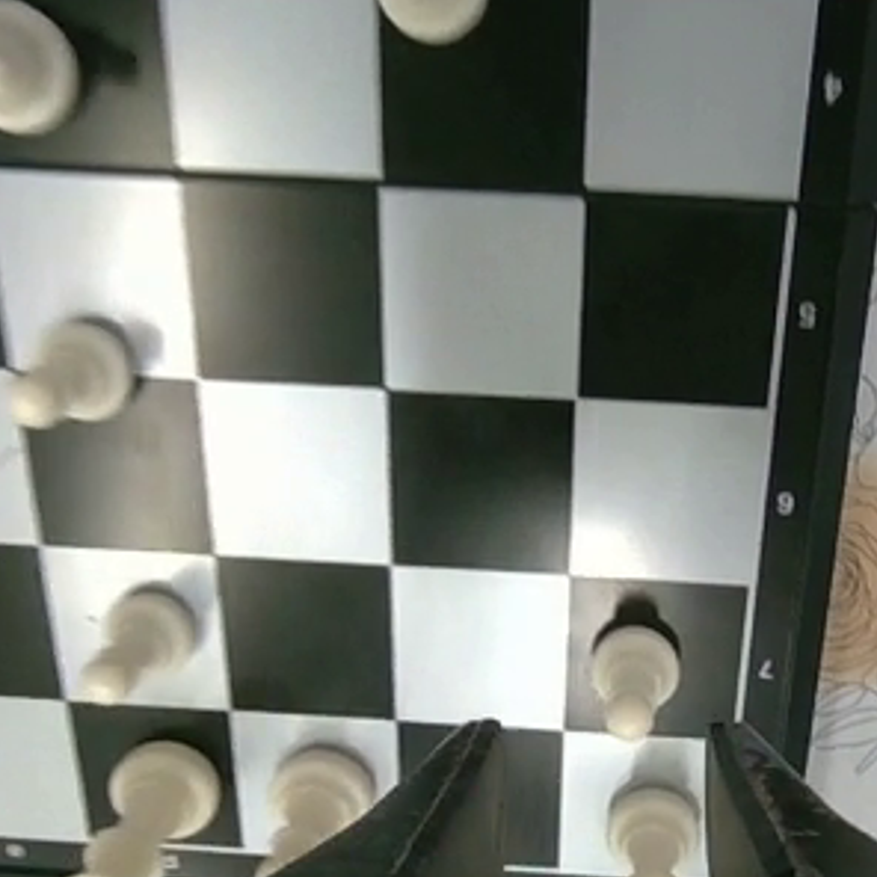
1. Estimate the width of the cream-white pawn at (81, 380): is it above 1.5 inches? Reply YES or NO.
NO
2. Does the cream-white pawn at (81, 380) need to be pushed right or left to be horizontally centred in the photo?
right
